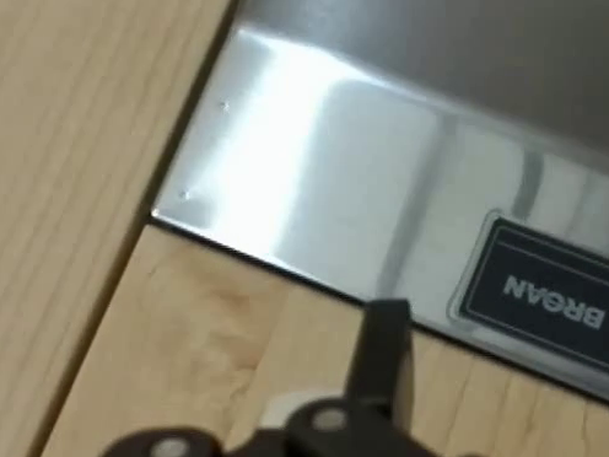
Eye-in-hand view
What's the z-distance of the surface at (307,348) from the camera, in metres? About 0.264 m
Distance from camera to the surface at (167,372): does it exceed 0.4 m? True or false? False
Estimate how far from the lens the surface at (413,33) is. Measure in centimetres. About 25.2 cm
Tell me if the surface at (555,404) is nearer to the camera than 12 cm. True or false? False
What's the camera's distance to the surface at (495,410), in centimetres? About 24.6 cm
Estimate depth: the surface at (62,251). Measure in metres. About 0.289 m
